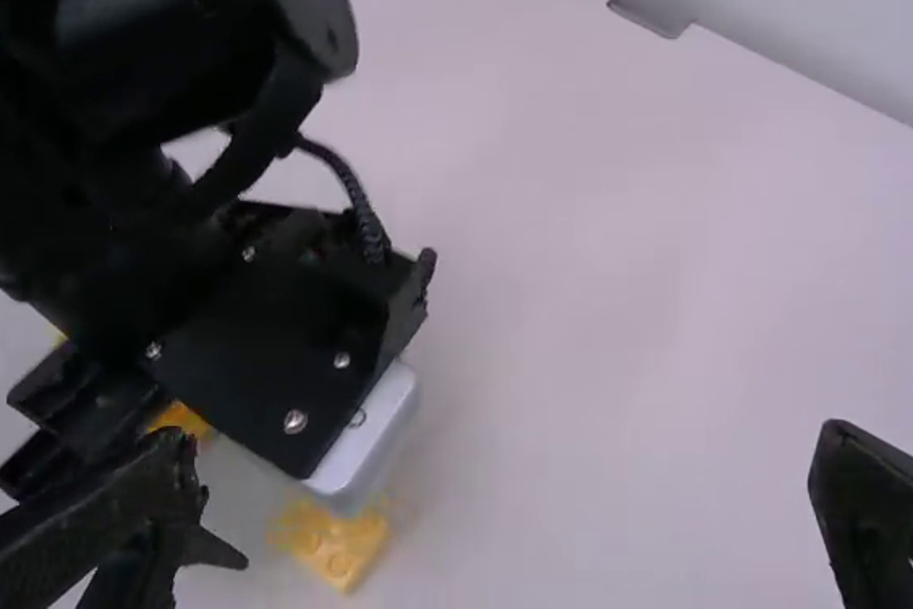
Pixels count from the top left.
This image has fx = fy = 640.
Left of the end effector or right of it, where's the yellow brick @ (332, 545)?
Left
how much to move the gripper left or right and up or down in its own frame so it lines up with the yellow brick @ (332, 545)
Left: 7.5 cm; down: 17.2 cm
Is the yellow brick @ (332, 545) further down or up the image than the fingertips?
Down
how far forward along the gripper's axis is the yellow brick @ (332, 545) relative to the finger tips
~11.7 cm
